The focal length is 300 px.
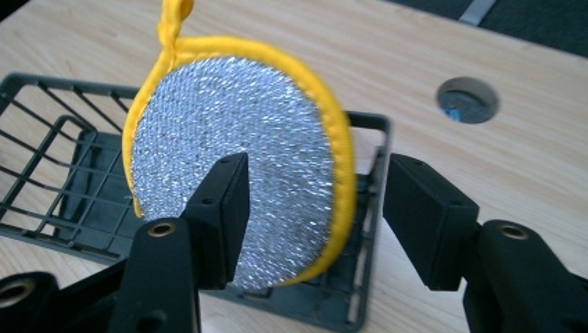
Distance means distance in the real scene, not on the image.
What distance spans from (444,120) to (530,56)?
0.108 metres

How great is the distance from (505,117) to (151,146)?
26.4 cm

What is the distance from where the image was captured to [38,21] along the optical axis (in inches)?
14.93

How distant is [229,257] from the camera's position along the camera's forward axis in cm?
7.6

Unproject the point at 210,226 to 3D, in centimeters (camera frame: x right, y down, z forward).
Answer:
(-2.0, 1.4, 7.2)

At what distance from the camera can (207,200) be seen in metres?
0.074

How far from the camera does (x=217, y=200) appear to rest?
0.073 meters

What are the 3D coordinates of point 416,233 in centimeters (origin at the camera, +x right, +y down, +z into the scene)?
(3.4, 1.9, 8.3)

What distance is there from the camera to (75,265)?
0.767 ft

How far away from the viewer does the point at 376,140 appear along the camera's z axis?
0.250m

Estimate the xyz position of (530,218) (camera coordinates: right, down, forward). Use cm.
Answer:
(16.5, 3.7, 20.9)

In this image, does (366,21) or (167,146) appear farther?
(366,21)

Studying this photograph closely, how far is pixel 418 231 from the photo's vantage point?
82 mm

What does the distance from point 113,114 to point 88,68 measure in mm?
82

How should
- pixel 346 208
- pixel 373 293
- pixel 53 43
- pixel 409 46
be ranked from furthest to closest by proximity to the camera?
pixel 53 43 > pixel 409 46 > pixel 373 293 > pixel 346 208

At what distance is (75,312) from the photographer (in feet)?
0.198

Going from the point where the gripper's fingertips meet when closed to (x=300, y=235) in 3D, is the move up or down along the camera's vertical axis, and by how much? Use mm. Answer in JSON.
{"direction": "down", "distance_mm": 24}

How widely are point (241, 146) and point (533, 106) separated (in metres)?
0.251

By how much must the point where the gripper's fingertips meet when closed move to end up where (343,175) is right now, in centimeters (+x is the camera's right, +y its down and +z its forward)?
(1.2, -0.3, 1.3)

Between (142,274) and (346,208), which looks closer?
(142,274)

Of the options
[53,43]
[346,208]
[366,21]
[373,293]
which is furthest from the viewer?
[53,43]

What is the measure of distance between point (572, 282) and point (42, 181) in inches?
13.97

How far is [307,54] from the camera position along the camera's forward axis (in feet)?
0.986

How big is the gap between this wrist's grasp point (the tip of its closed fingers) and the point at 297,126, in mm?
28

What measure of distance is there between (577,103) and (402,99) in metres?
0.136

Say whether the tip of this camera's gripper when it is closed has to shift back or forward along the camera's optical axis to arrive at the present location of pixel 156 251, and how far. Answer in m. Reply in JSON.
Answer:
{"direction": "back", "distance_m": 0.052}

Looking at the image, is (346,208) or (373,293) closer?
(346,208)
